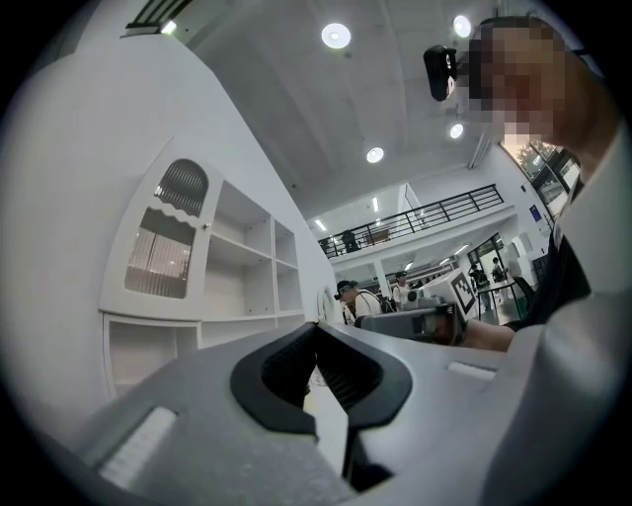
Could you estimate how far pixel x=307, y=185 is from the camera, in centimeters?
Roughly 557 cm from the viewpoint.
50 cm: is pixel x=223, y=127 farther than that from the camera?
Yes.
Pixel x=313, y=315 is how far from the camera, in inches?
Pixel x=313, y=315 sits about 65 in away.
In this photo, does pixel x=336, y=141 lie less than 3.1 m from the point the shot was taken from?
No.
